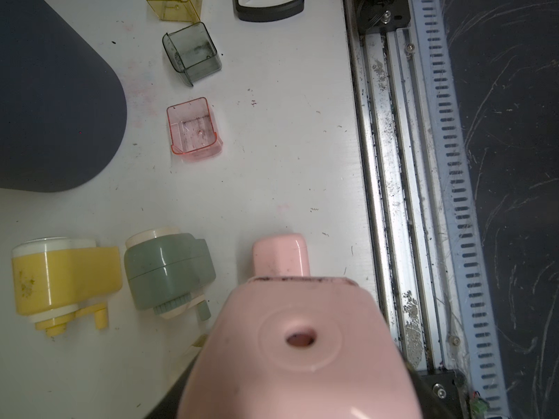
Input: nearer the camera? pixel 157,205 or the yellow sharpener at 63,279
Output: The yellow sharpener at 63,279.
Input: Which is nearer to the camera, would you say: pixel 437,125 or pixel 133,89?
Output: Pixel 437,125.
Input: is pixel 380,171 further away than 23 centimetres from cam
Output: Yes.
Input: Where along the depth axis is pixel 73,63, counting from the camera?
Output: ~25.5 centimetres.
Input: How far into the scene is pixel 358,185, counting from the camera?
Output: ~29.5 centimetres.
